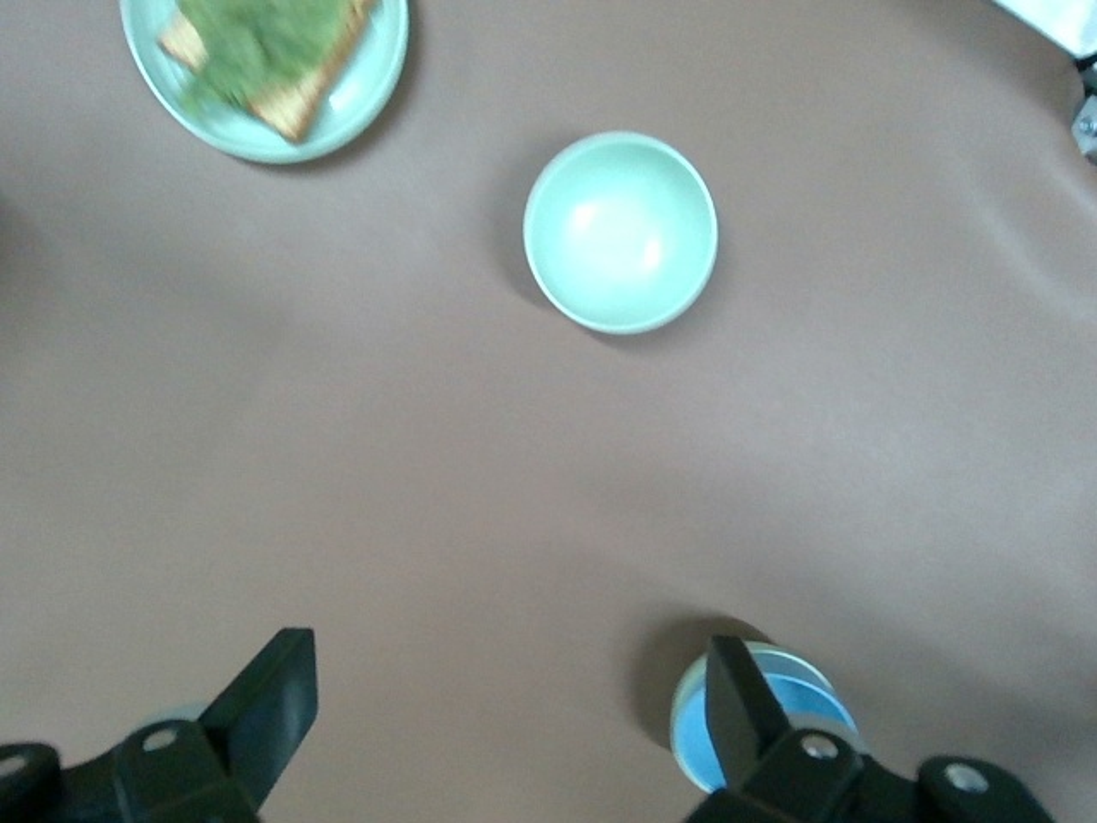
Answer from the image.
The bowl near x=619, y=230 is approximately 13.7 cm in width.
